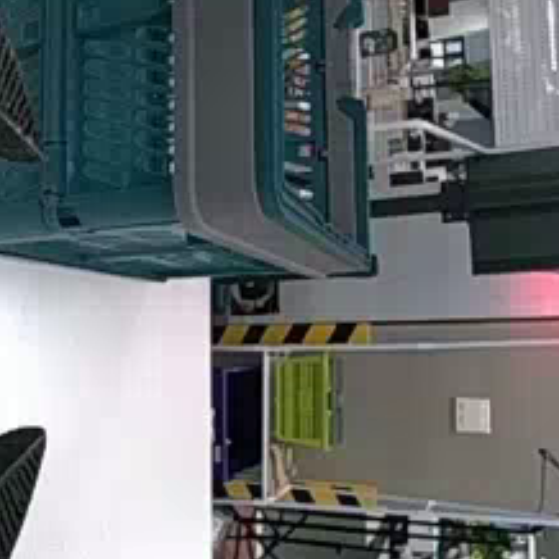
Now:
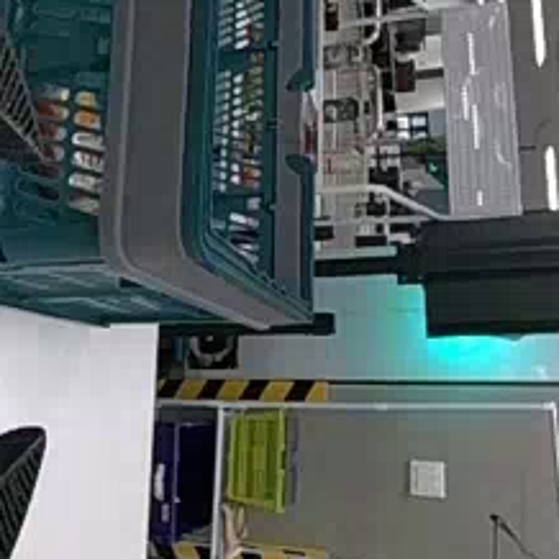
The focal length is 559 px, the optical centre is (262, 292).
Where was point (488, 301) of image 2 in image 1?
[537, 236]
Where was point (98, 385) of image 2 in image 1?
[159, 338]
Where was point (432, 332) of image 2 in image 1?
[477, 269]
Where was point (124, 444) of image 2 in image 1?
[185, 393]
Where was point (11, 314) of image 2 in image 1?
[76, 274]
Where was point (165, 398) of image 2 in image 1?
[210, 345]
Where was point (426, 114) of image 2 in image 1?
[462, 38]
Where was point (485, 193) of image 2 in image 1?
[533, 123]
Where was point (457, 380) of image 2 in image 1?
[503, 317]
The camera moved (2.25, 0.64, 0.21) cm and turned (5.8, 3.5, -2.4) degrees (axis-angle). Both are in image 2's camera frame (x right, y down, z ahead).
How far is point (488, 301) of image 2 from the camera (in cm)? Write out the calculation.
In image 1: (537, 236)
Lens distortion: small
Without the rotation = (537, 236) rotated by (-5.8, -3.5, 2.4) degrees = (496, 304)
Parallax in x = 496 - 488 = 8 px, too small to triangulate
Estimated depth ≈ 147.4 cm
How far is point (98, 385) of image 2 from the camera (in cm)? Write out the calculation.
In image 1: (159, 338)
Lens distortion: small
Without the rotation = (159, 338) rotated by (-5.8, -3.5, 2.4) degrees = (118, 391)
Parallax in x = 118 - 98 = 20 px
Pixels from centre = 118 - 262 = -144 px
Depth = (focal length * move right - pixels from centre * move ahead) / parallax = (559 * 2.25 - (-144) * 0.21) / 20 = (1257.75 - (-30.24)) / 20 = 1287.99 / 20 = 64.4 cm
